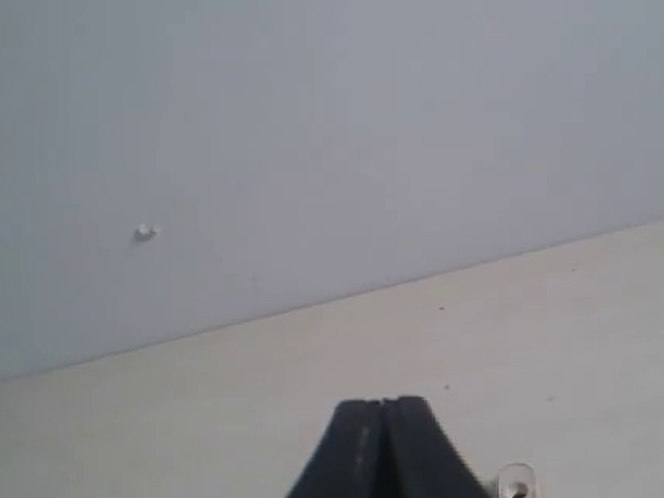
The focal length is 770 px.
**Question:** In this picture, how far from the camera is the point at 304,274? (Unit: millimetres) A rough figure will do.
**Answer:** 754 mm

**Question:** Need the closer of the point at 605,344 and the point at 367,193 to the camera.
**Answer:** the point at 605,344

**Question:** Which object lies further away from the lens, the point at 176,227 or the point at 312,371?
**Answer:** the point at 176,227

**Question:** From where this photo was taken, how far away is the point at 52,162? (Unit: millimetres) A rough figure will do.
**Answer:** 750 mm

